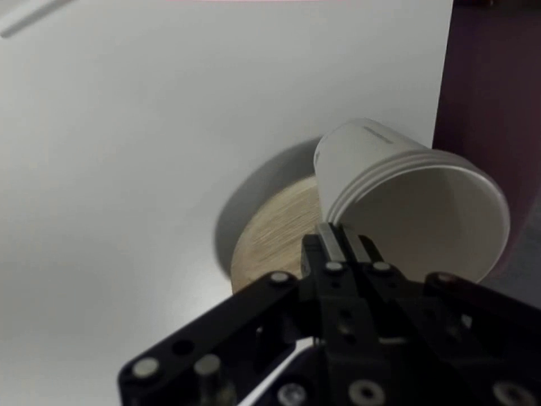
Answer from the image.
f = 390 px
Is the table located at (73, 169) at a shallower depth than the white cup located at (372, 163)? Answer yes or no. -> No
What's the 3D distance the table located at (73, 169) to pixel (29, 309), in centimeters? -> 16.6 centimeters
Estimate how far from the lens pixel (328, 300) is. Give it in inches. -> 4.0 inches
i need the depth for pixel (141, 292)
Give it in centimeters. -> 43.9 centimeters
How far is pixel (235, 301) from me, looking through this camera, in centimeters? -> 10.8 centimeters
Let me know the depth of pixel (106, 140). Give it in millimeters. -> 342 millimeters
